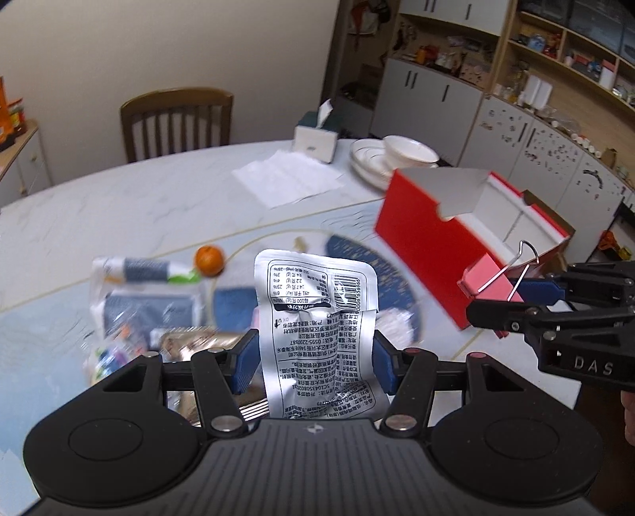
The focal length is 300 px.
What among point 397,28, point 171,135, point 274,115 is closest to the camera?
point 171,135

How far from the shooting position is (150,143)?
3.308 feet

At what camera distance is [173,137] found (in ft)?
3.446

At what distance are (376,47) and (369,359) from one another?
10.035 feet

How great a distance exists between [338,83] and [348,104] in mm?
311

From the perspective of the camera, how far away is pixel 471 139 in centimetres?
181.6

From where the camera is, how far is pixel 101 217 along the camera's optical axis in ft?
1.243

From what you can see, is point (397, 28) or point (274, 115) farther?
point (397, 28)

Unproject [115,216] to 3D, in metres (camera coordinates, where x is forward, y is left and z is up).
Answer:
(0.387, 0.312, 0.076)

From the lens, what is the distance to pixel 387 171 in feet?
1.836

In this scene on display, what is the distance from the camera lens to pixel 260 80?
1101 mm

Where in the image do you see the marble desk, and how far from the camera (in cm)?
(119,206), 40.4 cm

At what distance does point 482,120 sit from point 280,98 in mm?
1450

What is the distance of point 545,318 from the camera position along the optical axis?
113mm

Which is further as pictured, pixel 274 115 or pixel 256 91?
pixel 274 115

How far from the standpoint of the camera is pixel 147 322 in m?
0.245

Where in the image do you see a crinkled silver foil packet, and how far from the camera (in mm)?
(317, 318), 145 mm

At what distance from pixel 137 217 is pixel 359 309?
0.392m

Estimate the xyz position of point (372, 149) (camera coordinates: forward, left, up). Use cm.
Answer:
(60.4, -12.6, 24.9)
